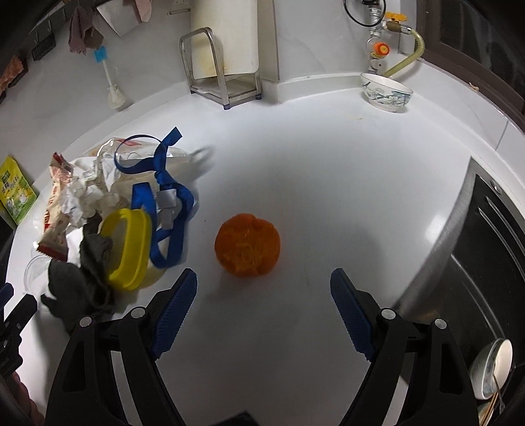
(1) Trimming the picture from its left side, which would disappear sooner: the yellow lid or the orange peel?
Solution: the yellow lid
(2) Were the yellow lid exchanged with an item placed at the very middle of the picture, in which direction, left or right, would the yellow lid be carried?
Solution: right
